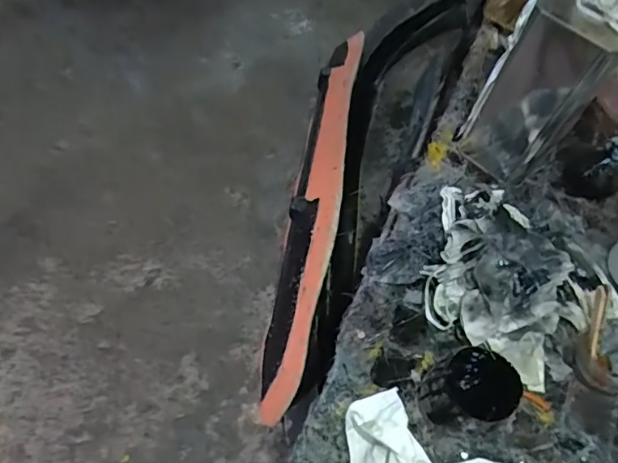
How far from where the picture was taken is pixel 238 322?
1453mm

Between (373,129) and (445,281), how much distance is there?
1.280 metres

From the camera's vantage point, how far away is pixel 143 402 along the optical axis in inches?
51.06

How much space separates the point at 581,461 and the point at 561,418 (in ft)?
0.148

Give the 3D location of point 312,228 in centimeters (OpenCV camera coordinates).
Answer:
(0.7, -0.6, 119.3)

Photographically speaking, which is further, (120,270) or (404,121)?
(404,121)

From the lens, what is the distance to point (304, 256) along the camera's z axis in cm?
116.2

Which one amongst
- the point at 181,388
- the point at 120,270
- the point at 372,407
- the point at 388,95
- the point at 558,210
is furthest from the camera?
the point at 388,95

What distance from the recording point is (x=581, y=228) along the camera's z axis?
27.48 inches

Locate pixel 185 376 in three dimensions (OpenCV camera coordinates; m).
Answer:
(-0.313, 0.367, 1.332)

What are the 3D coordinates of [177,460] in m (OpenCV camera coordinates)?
(-0.306, 0.533, 1.229)

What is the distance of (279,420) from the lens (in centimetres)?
124.6

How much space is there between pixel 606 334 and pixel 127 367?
1.117 metres

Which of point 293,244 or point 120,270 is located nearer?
point 293,244

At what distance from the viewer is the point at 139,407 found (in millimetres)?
1293

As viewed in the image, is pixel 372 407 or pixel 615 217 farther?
pixel 615 217

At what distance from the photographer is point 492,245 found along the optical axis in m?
0.621

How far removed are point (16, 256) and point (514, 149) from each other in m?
1.381

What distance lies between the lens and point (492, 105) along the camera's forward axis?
701 millimetres

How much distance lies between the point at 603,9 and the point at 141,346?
1241 millimetres

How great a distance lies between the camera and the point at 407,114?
6.433ft

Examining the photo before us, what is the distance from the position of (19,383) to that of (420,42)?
160.5cm

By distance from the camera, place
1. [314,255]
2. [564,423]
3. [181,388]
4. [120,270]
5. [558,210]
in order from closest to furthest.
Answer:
[564,423]
[558,210]
[314,255]
[181,388]
[120,270]
